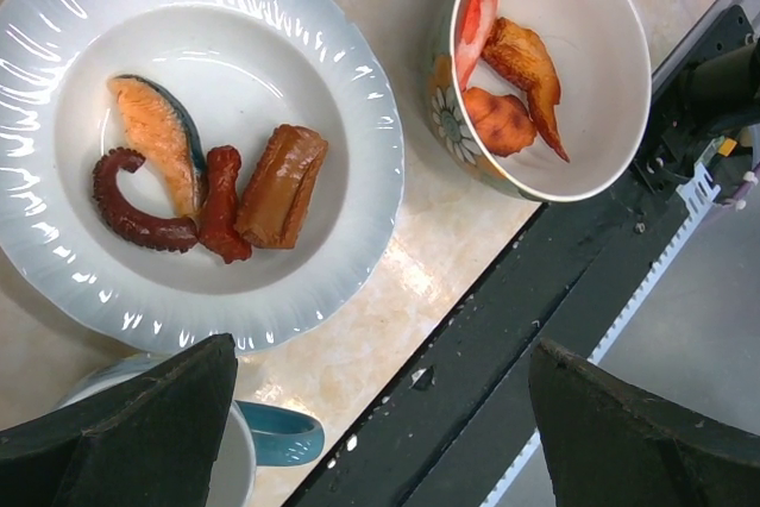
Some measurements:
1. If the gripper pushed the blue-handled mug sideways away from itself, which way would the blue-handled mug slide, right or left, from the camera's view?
Left
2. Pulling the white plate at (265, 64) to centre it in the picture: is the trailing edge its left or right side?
Left
